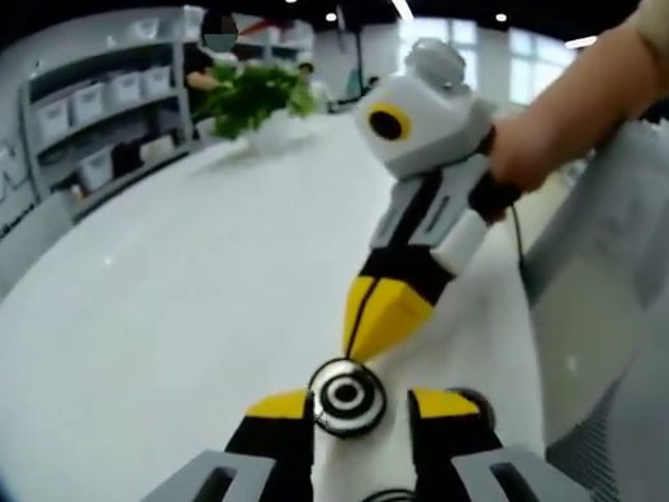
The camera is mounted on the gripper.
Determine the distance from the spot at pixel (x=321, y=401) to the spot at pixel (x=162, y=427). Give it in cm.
12.3
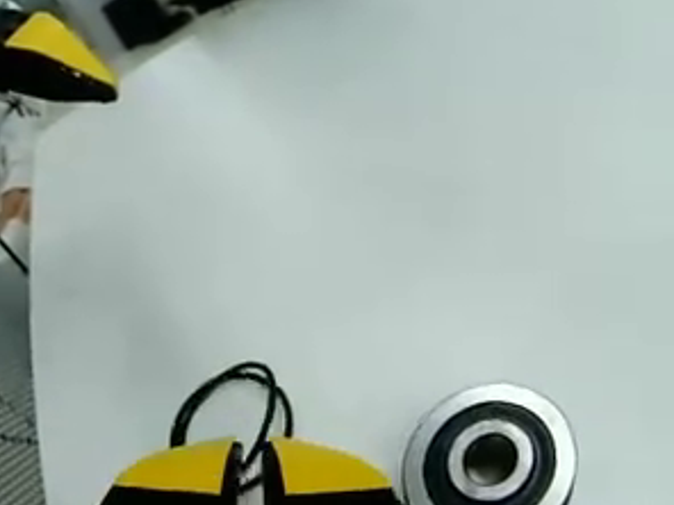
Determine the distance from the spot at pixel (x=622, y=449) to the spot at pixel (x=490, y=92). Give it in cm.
17.8
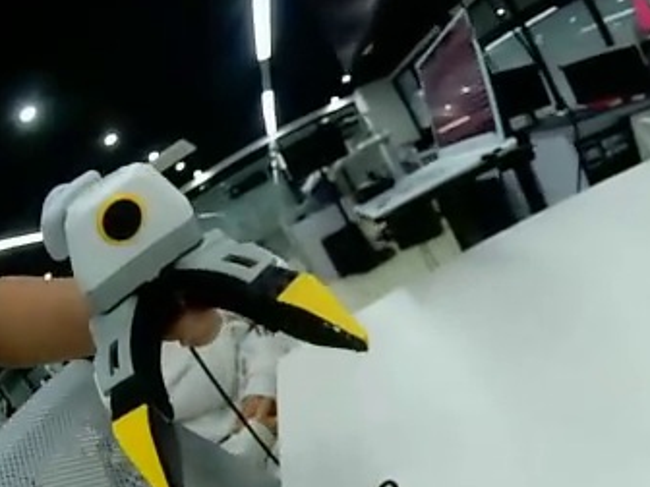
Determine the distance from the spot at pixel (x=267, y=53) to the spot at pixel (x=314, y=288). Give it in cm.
336.2
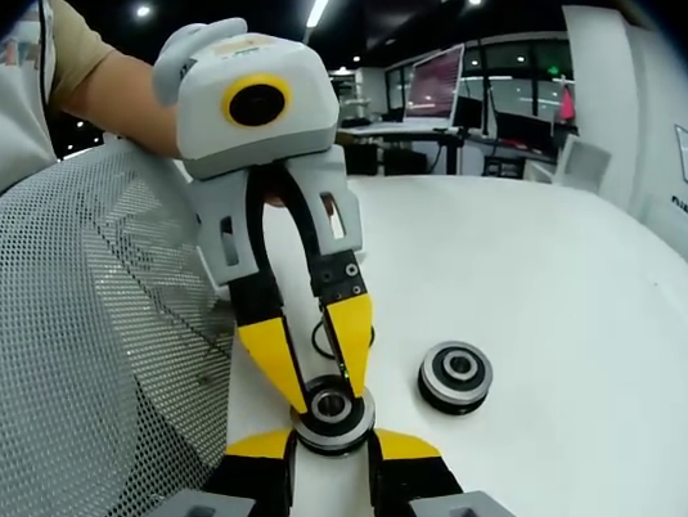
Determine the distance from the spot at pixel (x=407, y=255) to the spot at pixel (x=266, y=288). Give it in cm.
18.6
